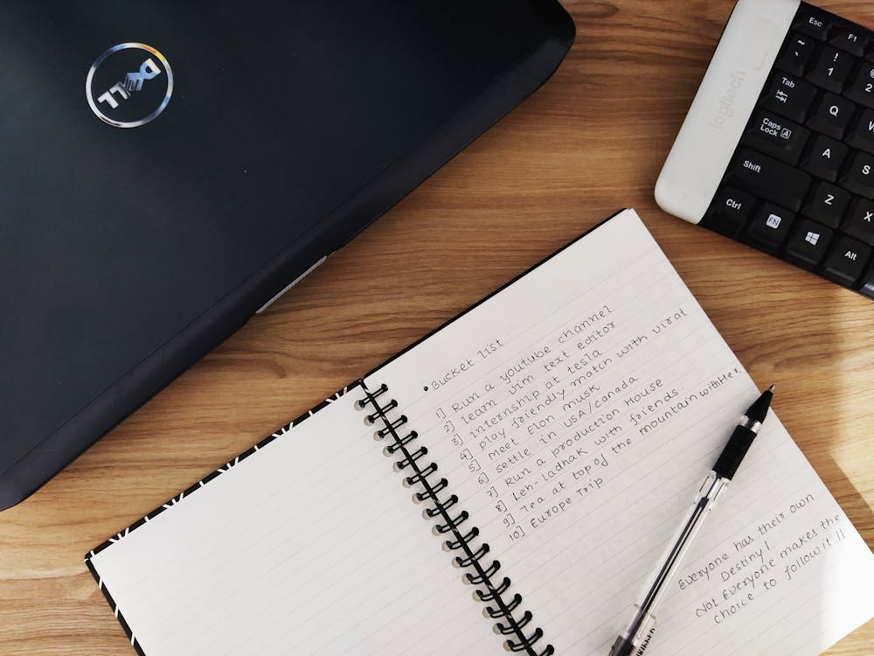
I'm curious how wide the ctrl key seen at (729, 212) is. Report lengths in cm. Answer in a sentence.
From the image, the width of the ctrl key seen at (729, 212) is estimated at 1.8 centimeters.
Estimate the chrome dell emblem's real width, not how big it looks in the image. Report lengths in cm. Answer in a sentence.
The breadth of the chrome dell emblem is about 3.6 centimeters.
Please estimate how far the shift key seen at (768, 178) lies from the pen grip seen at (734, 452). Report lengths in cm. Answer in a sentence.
The segment joining the shift key seen at (768, 178) and the pen grip seen at (734, 452) has a length of 11.9 centimeters.
